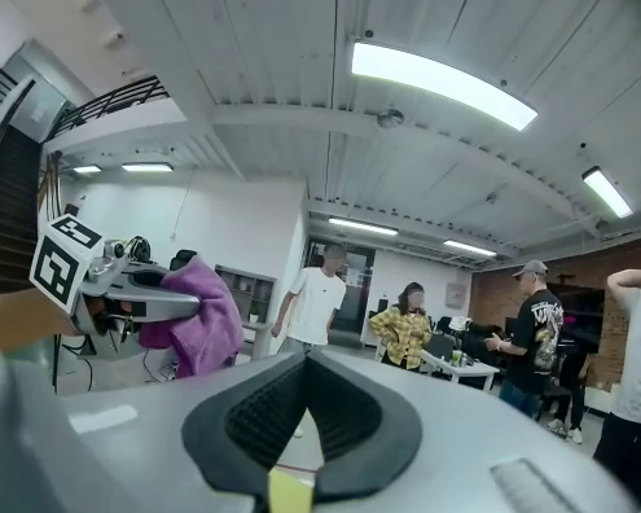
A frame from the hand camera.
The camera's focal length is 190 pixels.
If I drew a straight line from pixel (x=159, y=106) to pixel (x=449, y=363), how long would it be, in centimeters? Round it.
427
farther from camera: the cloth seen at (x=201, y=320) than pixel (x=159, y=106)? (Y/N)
N
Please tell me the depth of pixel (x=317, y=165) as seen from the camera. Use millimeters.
2433
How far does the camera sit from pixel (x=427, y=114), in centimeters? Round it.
135
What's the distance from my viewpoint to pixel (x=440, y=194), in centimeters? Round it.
248
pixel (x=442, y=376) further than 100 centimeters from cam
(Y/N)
Y
